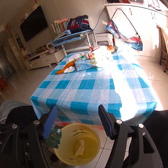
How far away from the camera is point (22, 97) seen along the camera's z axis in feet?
3.752

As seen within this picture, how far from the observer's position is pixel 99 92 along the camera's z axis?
9.51 inches

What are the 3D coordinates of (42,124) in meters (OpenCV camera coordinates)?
(-0.044, 0.043, 0.068)

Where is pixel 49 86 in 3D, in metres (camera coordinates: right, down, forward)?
(-0.157, 0.010, 0.341)

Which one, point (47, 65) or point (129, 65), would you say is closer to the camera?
point (129, 65)

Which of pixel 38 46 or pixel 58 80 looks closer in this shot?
pixel 58 80

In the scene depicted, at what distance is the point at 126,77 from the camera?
26.2cm

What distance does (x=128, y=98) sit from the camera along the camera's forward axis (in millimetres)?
192

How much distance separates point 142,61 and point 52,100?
4.688ft

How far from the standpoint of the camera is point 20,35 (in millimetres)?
1739

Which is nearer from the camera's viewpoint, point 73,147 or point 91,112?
point 91,112

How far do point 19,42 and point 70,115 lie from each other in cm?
348.9

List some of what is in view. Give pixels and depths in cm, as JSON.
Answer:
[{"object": "flat carton", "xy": [84, 66], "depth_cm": 35.2}]

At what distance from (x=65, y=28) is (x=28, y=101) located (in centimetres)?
151.7

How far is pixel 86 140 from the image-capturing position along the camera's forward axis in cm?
45.7

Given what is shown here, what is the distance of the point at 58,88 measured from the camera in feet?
1.011

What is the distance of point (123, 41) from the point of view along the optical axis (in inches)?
38.76

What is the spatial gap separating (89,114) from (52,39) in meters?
2.035
